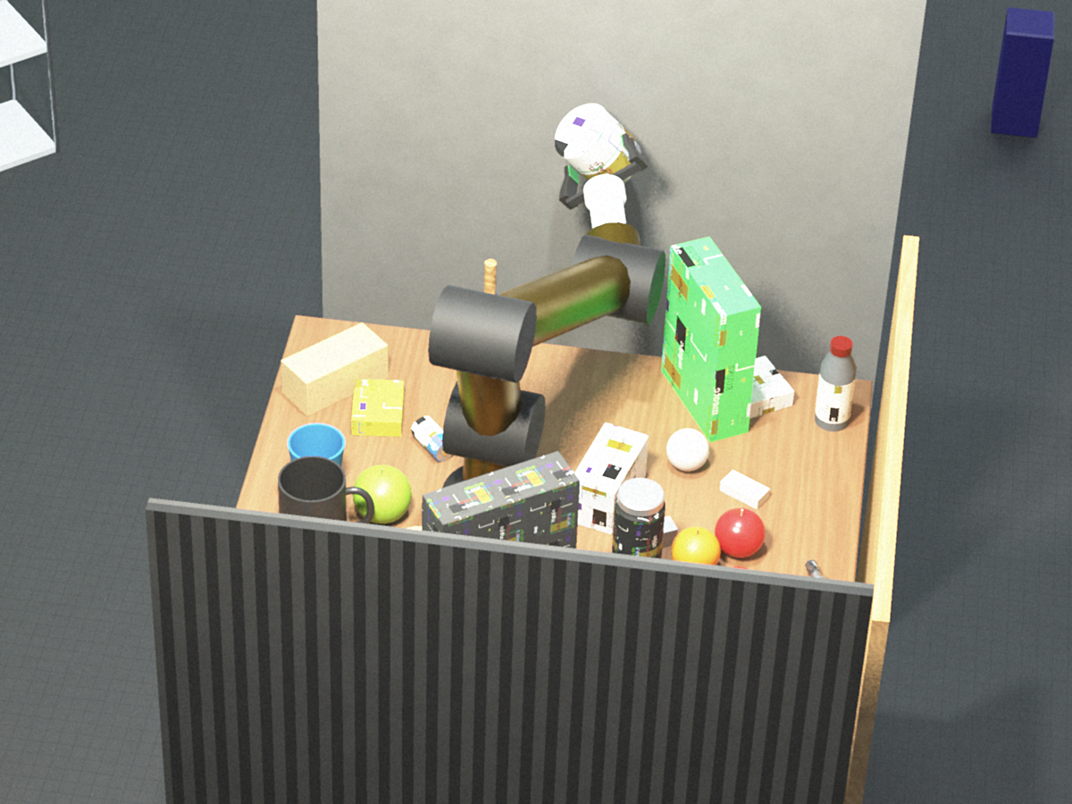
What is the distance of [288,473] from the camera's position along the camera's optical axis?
4058 mm

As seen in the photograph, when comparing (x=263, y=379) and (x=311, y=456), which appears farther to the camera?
(x=263, y=379)

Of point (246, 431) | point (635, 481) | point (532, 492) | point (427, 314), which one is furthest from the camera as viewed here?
point (246, 431)

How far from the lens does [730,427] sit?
4.261 meters

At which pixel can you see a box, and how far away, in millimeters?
(710,339), 4171 millimeters

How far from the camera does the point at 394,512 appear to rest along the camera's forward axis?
408.9 centimetres

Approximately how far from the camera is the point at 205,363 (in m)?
5.647

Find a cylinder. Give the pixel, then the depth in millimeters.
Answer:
(489, 276), 4273 millimeters

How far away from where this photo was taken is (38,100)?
6.228 meters

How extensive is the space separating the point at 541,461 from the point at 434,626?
25.5 centimetres

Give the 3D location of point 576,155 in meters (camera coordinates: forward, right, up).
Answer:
(4.326, 0.056, 0.339)

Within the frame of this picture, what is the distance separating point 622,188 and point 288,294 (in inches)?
63.14

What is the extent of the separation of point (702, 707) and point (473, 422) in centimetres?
52.2

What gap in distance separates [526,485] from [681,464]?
0.488 meters

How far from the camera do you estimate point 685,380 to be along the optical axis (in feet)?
14.085

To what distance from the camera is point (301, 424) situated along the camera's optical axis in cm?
426.7

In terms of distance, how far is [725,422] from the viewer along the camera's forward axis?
167.38 inches

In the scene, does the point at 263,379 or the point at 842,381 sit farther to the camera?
the point at 263,379

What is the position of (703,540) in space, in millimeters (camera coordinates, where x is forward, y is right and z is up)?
(4038, 215, -179)
